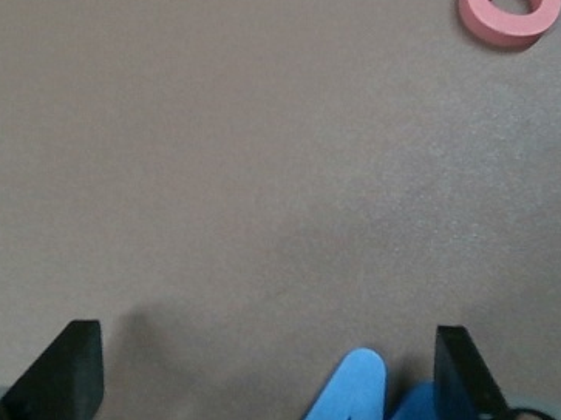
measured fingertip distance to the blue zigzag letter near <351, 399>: 3 centimeters
